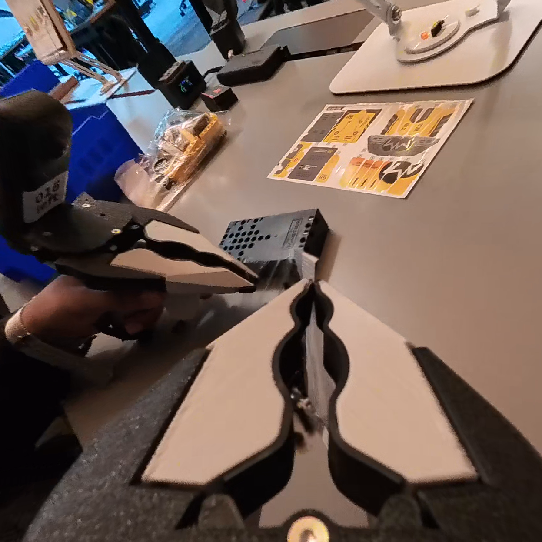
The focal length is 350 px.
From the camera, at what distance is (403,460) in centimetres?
6.0

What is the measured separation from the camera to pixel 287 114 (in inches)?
20.45

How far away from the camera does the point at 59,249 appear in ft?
0.896

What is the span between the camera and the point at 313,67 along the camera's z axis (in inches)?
22.28

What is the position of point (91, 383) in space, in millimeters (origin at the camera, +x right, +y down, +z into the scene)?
(-180, 122, 380)

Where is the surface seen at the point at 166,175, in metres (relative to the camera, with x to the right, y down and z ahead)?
(-0.137, -0.125, 0.543)

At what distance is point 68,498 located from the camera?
62 millimetres

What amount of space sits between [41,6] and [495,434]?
1526 millimetres

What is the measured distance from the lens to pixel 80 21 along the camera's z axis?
423.9 centimetres

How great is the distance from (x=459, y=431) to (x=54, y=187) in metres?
0.307

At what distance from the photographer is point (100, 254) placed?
0.916 ft

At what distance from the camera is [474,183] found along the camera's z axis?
27.0 cm

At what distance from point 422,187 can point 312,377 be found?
190mm

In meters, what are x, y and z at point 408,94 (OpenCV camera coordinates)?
(0.156, -0.188, 0.396)

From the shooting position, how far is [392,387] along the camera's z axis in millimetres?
77
